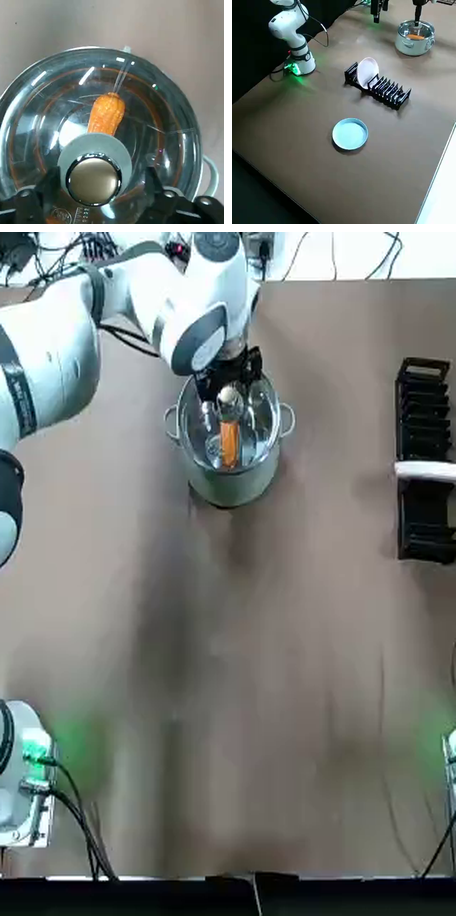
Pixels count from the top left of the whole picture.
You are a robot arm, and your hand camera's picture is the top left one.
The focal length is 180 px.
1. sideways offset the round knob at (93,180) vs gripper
About 0.3 in left.
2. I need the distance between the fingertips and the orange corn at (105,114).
roughly 3.8 in
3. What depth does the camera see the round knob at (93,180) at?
Somewhere near 5.5 in.
